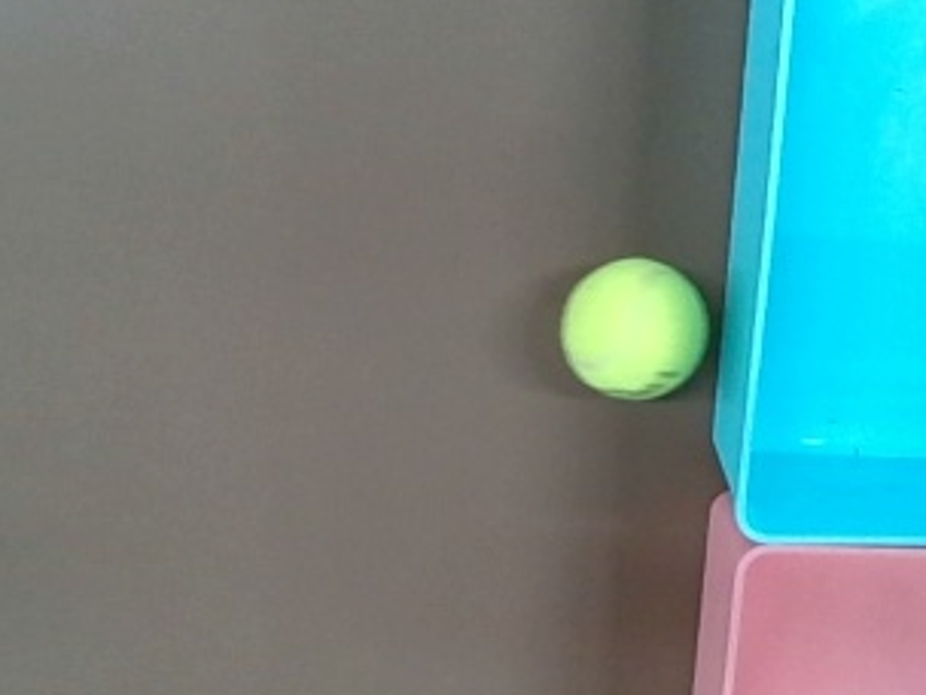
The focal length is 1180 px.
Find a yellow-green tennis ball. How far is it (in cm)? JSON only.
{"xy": [635, 315], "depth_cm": 53.4}
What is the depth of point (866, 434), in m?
0.602
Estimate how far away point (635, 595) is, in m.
0.624
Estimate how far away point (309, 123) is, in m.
0.560
